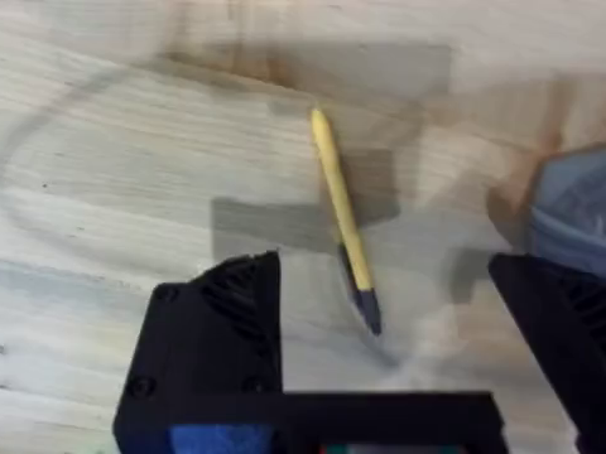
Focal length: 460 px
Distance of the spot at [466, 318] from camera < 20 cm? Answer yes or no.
No.

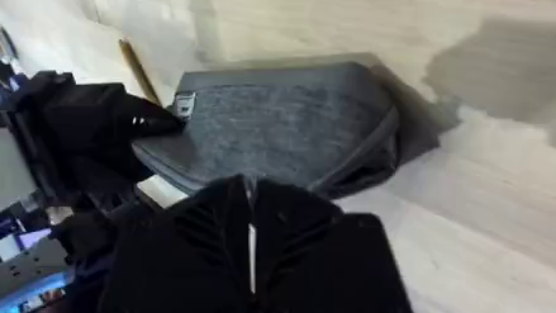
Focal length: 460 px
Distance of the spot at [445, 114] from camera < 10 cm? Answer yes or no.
No.

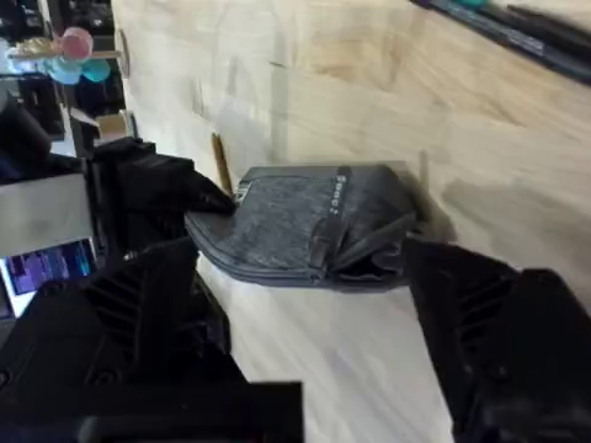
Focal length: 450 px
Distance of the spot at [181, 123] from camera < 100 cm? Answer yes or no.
Yes.

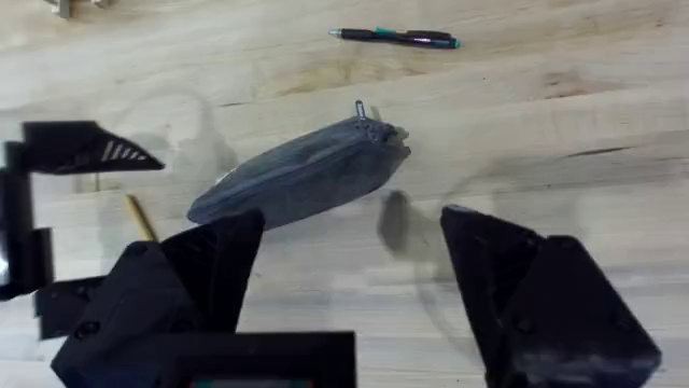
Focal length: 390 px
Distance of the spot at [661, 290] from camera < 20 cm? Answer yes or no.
No.

